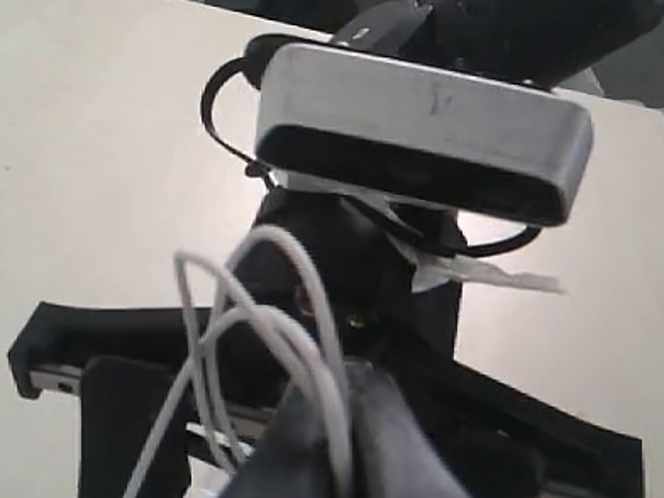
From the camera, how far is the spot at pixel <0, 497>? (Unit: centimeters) 43.0 cm
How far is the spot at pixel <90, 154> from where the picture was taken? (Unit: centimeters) 65.8 cm
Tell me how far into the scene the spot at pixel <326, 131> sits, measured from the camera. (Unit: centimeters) 18.4 cm
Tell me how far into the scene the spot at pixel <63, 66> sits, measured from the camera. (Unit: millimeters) 753 mm
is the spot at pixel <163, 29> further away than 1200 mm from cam nope
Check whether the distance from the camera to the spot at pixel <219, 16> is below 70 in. yep
